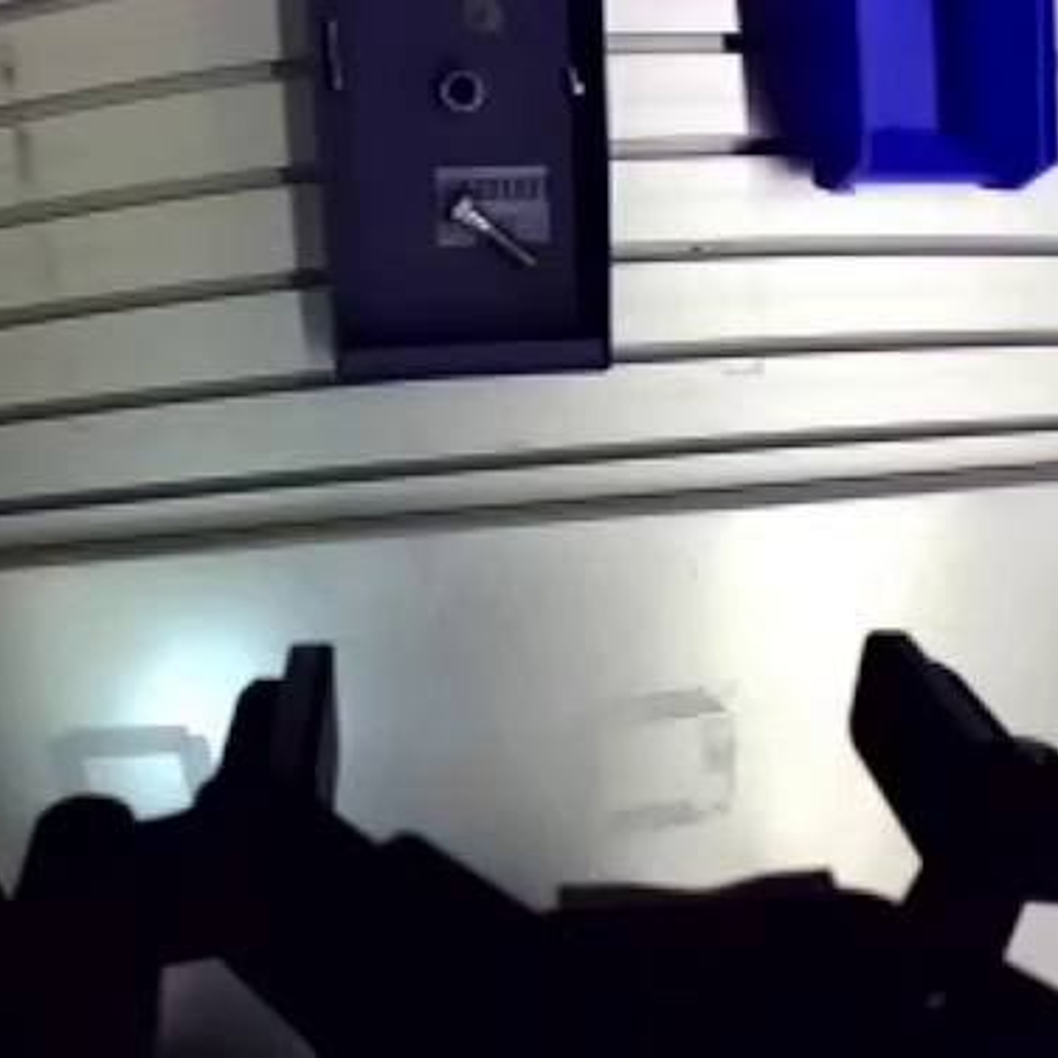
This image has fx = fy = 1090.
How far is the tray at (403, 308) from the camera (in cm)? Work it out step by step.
True size: about 12.5 cm
Edge pixels: (324, 192), (605, 179)
Size in the image = sqrt((605 - 324)^2 + (192 - 179)^2) = 281 px
Depth = focal length * true size / size in the image = 1090 * 12.5 / 281 = 48.5 cm
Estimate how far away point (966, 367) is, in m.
0.507
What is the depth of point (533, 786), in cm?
60.1
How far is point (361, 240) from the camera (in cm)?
47.9
